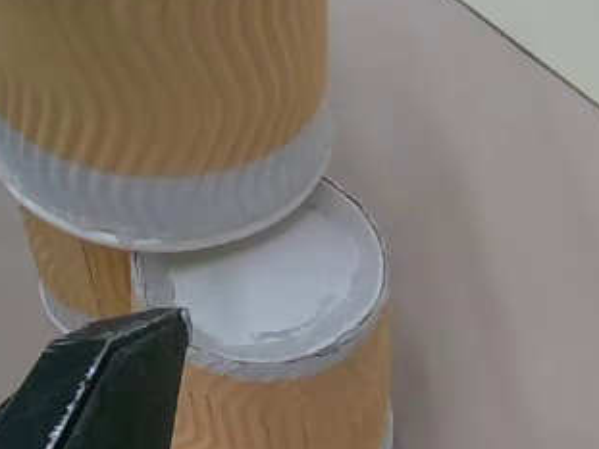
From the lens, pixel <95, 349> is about 0.078 meters away.
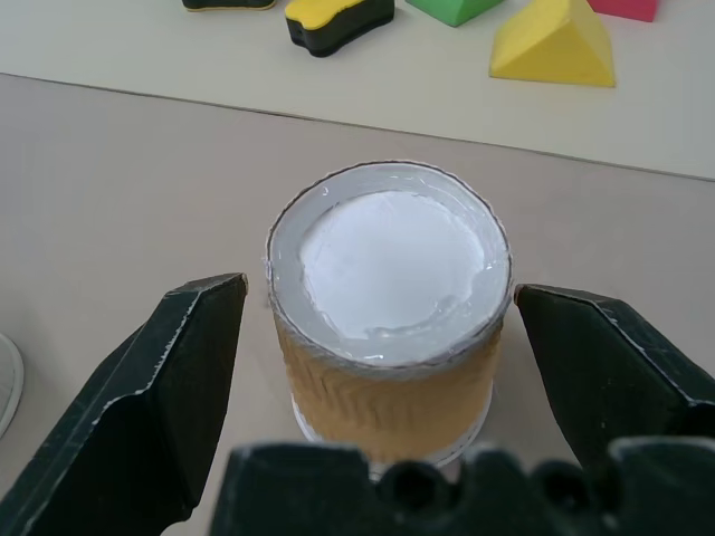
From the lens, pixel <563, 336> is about 0.083 meters away.
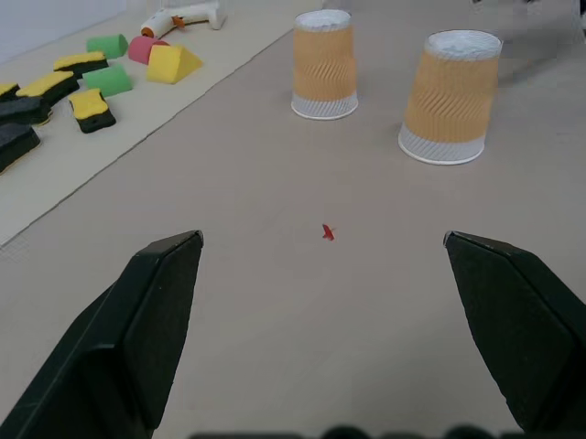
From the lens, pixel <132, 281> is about 0.069 meters away.
